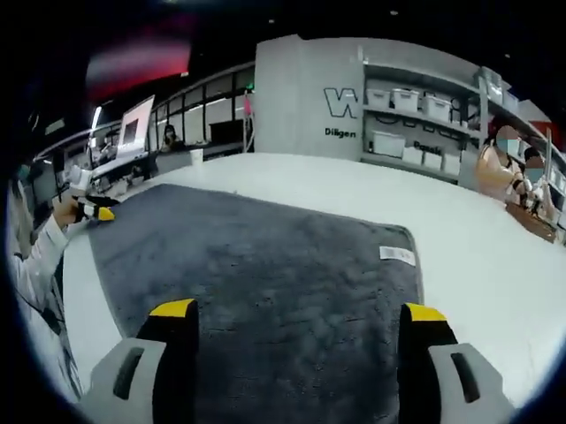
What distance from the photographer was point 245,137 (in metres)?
2.71

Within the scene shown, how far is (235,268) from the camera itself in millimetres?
197

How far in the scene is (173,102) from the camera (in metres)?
4.03

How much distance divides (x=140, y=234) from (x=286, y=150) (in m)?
2.79

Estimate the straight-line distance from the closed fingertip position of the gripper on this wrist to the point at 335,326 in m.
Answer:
0.04

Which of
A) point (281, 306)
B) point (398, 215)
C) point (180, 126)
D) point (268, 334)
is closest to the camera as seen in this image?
point (268, 334)

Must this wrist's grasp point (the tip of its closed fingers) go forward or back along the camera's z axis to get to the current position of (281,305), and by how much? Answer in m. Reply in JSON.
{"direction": "forward", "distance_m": 0.028}

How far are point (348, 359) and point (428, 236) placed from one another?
26.3cm

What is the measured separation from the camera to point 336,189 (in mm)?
475

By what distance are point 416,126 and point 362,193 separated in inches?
94.73

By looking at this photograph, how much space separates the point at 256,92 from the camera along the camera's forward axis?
2461 mm

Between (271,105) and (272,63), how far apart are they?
77.3 centimetres

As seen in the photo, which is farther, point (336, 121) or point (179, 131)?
point (179, 131)

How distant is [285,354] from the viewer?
111mm

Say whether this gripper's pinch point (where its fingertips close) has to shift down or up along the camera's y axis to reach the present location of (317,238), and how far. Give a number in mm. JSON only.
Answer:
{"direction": "up", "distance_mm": 29}

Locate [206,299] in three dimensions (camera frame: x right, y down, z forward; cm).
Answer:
(-8.3, 7.6, 15.5)

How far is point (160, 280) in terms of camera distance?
0.547 feet

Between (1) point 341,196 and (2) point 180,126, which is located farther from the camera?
(2) point 180,126

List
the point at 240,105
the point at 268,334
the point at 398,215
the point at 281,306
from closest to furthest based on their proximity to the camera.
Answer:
the point at 268,334 < the point at 281,306 < the point at 398,215 < the point at 240,105

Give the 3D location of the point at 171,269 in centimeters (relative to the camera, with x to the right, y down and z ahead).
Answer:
(-14.7, 6.0, 18.5)

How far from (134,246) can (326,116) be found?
278.6 centimetres

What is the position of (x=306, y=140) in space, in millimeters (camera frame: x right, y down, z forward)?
(202, -1207, 2666)

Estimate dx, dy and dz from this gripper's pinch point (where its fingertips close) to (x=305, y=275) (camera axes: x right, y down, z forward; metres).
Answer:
(0.002, 0.003, 0.064)

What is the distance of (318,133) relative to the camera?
255.4 centimetres

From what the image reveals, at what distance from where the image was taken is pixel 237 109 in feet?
11.26

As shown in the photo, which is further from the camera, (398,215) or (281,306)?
(398,215)

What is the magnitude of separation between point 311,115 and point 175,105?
15.150ft
